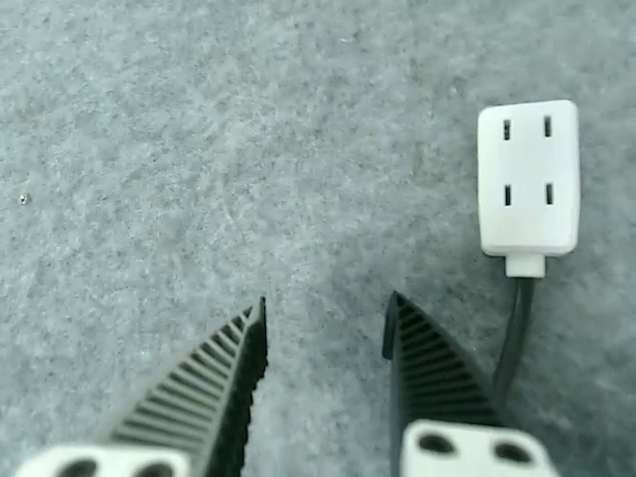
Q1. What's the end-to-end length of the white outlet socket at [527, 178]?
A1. about 5.6cm

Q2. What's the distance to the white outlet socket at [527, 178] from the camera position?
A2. about 14.3cm

